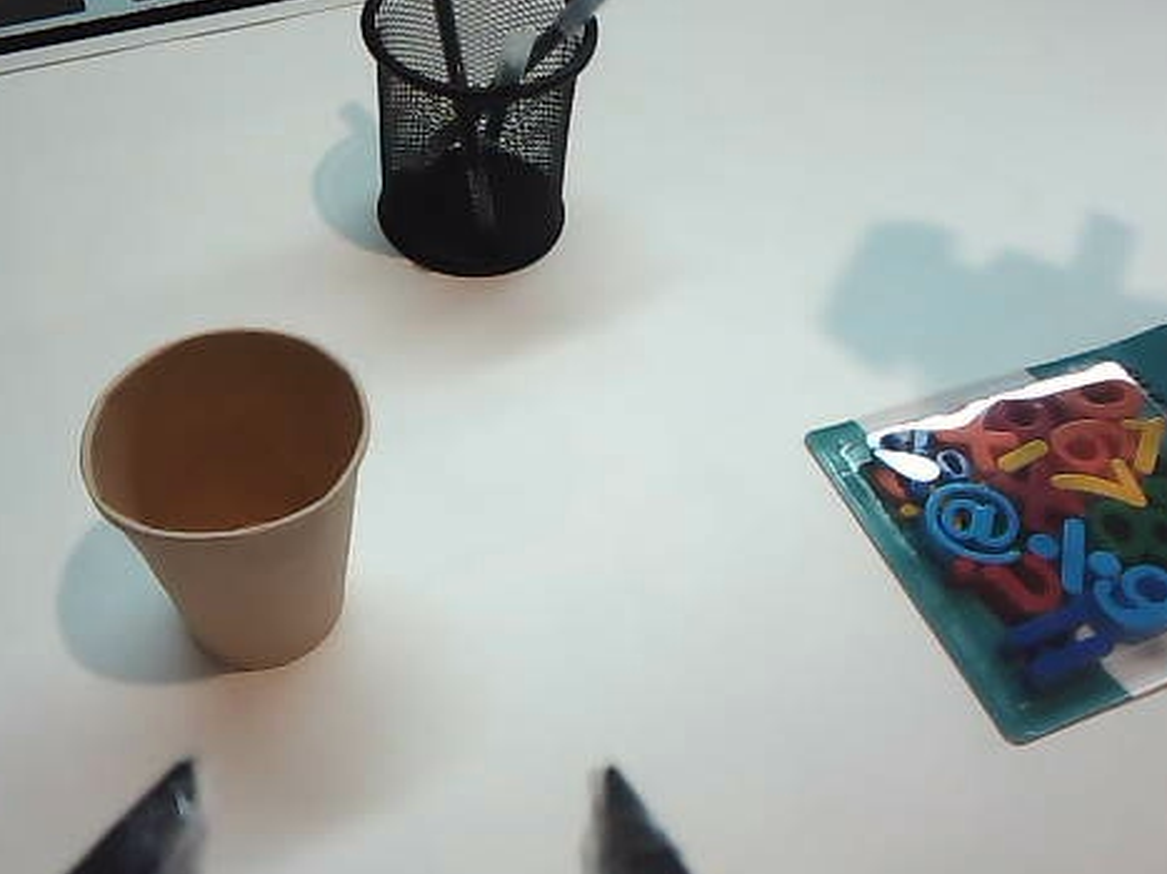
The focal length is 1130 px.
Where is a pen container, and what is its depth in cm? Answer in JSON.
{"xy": [471, 153], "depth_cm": 43.2}
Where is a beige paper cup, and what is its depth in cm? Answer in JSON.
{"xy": [221, 453], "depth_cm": 36.1}
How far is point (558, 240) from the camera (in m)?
0.50
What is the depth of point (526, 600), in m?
0.38
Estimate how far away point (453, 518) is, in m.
0.40
